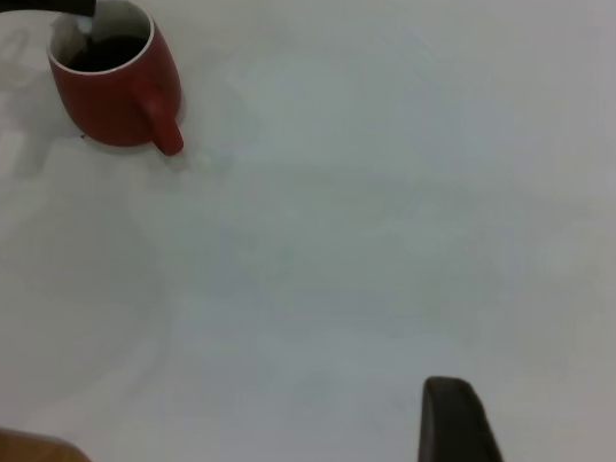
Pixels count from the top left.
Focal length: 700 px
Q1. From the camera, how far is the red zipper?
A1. I don't see the red zipper anywhere in the frame.

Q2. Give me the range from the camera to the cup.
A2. 532 mm

